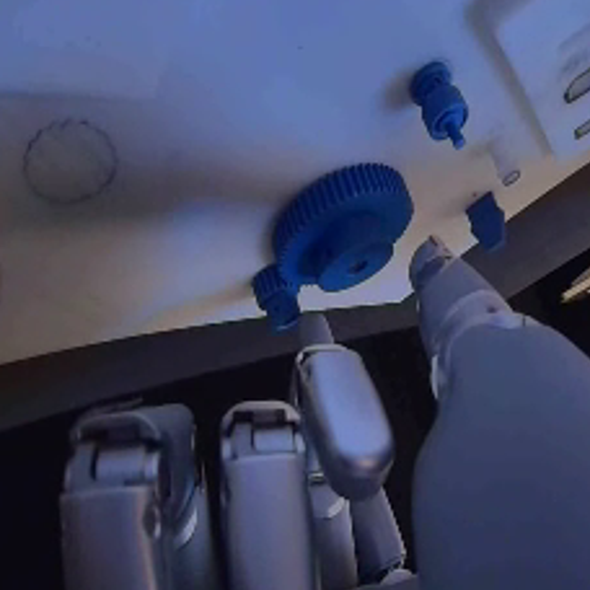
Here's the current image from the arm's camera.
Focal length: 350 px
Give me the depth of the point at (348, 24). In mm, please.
77
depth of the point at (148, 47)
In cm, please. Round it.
7
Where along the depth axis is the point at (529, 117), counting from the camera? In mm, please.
122
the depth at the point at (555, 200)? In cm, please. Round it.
22
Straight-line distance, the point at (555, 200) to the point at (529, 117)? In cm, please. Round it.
14
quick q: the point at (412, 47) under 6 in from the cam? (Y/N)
Y.
